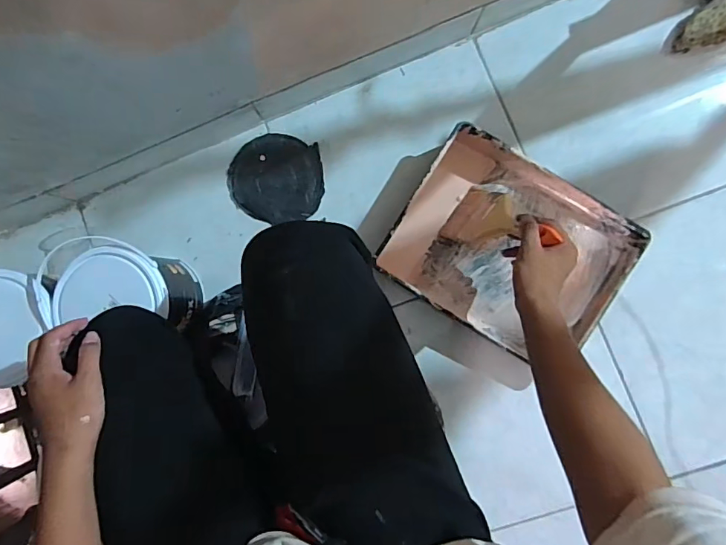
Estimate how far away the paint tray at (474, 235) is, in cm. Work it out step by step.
Endpoints: (415, 190), (609, 307)
True size: about 37.3 cm
Size in pixels = sqrt((609 - 415)^2 + (307 - 190)^2) = 227 px
Focal length: about 470 px
Distance = focal length * true size / size in pixels = 470 * 37.3 / 227 = 77.2 cm
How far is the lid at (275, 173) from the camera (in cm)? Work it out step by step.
Endpoints: (226, 179), (324, 179)
True size: about 18.1 cm
Size in pixels = 324 - 226 = 98 px
Distance = focal length * true size / size in pixels = 470 * 18.1 / 98 = 86.8 cm
